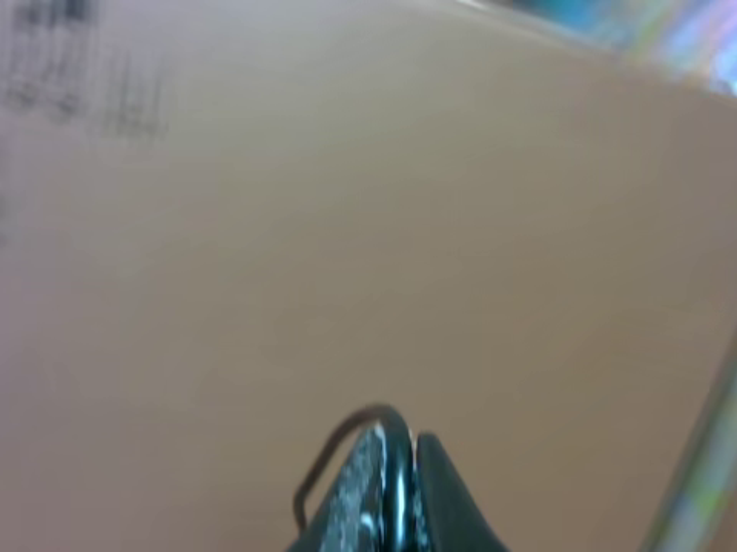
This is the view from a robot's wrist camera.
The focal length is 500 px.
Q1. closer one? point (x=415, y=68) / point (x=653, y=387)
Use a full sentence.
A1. From the camera's viewpoint, the closer of point (x=415, y=68) and point (x=653, y=387) is point (x=415, y=68).

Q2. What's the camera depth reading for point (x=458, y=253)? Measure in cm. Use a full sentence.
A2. The depth at point (x=458, y=253) is 39.5 centimetres.

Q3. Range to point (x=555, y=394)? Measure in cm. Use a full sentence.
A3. The picture puts point (x=555, y=394) at a depth of 44.7 centimetres.

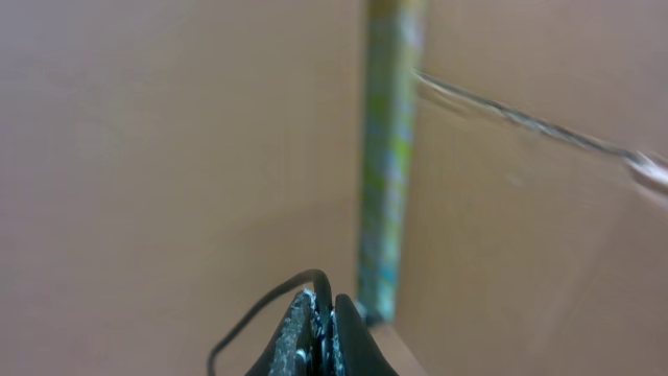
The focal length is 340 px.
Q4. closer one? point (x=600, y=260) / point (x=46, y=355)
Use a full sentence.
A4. From the camera's viewpoint, the closer of point (x=600, y=260) and point (x=46, y=355) is point (x=600, y=260).

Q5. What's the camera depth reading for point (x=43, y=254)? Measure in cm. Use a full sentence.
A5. The depth at point (x=43, y=254) is 28.9 centimetres.

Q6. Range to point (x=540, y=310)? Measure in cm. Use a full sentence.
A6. The picture puts point (x=540, y=310) at a depth of 30.8 centimetres.

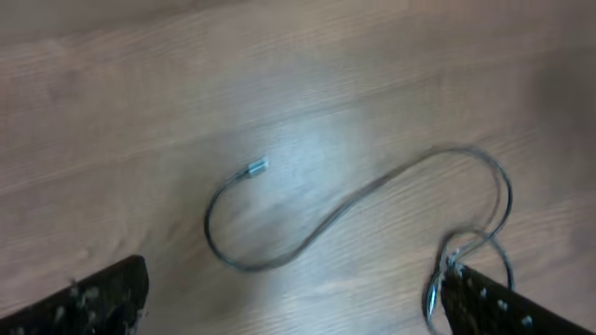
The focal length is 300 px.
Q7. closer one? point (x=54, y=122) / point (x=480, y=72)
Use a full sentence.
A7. From the camera's viewpoint, the closer of point (x=54, y=122) and point (x=480, y=72) is point (x=54, y=122).

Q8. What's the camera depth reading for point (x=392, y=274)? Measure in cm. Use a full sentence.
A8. The depth at point (x=392, y=274) is 38.0 centimetres.

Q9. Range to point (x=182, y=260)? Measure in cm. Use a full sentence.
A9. The picture puts point (x=182, y=260) at a depth of 35.1 centimetres.

